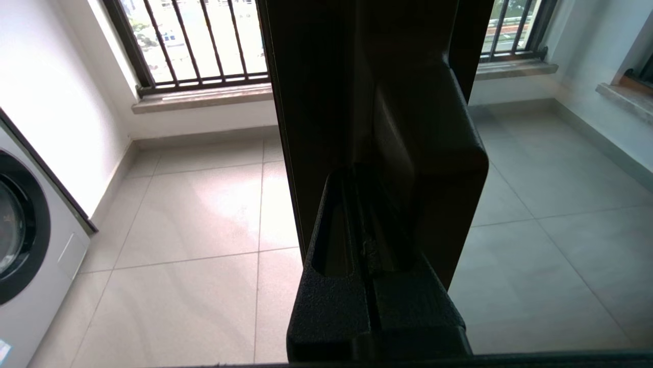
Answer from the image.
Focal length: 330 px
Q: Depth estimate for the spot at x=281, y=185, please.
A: Approx. 1.72m.
